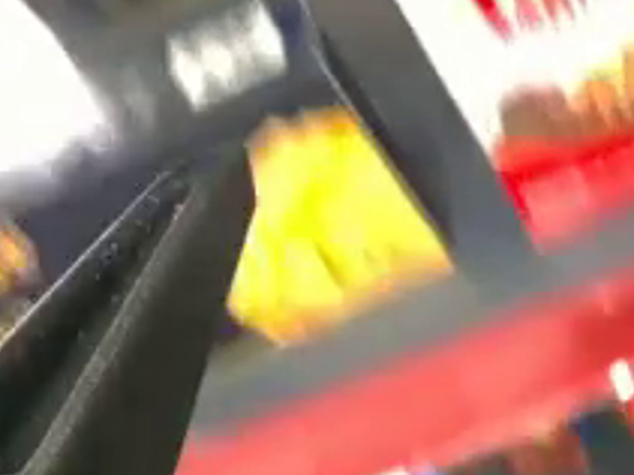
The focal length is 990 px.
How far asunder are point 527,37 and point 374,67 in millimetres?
159

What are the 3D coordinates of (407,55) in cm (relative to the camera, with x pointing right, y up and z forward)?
(3.8, 7.5, 41.1)

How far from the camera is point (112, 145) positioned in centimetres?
29.3

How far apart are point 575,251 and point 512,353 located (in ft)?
0.131

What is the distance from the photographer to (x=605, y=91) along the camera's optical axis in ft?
0.902

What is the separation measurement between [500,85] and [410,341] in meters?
0.100

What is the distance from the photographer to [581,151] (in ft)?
0.962

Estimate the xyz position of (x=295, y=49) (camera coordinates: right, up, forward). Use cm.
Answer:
(-0.5, 5.3, 28.7)

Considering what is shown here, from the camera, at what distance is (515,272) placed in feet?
1.066

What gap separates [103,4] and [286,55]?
27.2 cm

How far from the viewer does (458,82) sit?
0.877 feet

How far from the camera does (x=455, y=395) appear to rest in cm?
33.3

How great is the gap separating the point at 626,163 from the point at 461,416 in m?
0.105

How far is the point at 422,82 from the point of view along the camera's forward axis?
39.5 centimetres

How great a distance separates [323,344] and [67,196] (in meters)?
0.097

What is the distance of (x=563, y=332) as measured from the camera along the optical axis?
31.6 centimetres

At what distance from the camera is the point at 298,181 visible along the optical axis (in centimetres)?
30.7

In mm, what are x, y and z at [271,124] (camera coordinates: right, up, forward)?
(-11, 32, 293)
